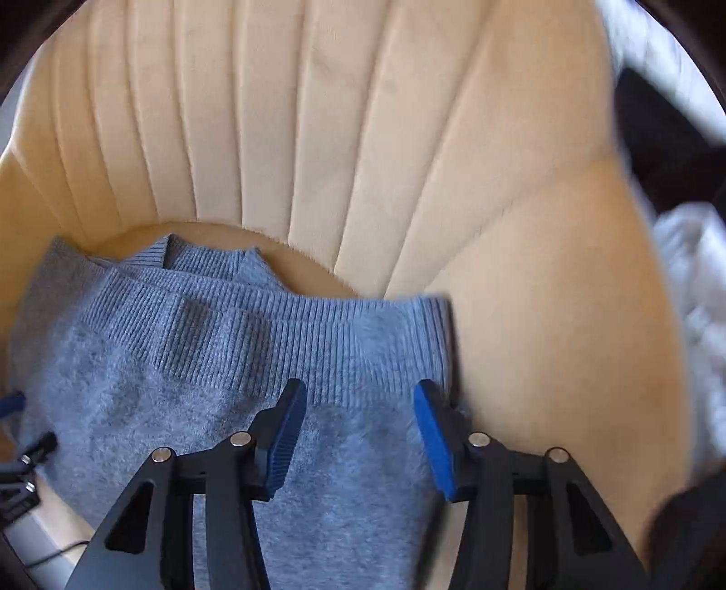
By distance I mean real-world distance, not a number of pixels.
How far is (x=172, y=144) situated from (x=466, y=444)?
0.283 metres

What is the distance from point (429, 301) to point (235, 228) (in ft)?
0.618

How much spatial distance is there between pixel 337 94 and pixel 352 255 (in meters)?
0.122

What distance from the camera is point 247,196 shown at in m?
0.210

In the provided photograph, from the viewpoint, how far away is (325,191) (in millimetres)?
189

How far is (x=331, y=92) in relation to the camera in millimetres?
134

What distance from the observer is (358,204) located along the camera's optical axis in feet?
0.595

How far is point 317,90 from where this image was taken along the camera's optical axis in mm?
134

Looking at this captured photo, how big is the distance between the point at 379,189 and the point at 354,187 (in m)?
0.019

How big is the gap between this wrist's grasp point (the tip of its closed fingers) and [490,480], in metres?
0.079

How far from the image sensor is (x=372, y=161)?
15.6 cm

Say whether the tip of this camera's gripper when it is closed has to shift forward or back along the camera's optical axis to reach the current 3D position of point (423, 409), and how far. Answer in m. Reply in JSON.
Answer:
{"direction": "back", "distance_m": 0.026}

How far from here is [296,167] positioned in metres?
0.182

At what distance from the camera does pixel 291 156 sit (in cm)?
17.5

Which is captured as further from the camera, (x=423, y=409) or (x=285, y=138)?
(x=285, y=138)

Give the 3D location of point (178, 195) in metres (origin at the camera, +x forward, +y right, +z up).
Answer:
(0.210, -0.176, 0.107)

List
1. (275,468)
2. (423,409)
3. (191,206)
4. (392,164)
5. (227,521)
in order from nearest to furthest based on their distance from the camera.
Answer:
(227,521)
(275,468)
(423,409)
(392,164)
(191,206)

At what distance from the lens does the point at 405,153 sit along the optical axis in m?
0.142

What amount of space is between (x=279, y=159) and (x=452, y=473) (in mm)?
212

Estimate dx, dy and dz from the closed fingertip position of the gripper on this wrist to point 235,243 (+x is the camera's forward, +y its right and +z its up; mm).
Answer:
(102, -114, 94)

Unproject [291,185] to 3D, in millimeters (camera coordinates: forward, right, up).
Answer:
(195, -53, 93)

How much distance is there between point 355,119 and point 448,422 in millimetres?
169

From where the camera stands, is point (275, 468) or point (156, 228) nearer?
point (275, 468)

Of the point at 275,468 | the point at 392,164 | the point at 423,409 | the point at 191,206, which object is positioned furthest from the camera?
the point at 191,206

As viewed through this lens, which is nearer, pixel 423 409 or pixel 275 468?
pixel 275 468

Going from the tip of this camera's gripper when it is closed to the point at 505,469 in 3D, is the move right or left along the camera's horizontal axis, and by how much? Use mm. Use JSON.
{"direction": "right", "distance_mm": 40}

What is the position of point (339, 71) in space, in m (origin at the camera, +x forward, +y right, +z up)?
(0.122, -0.013, 0.142)
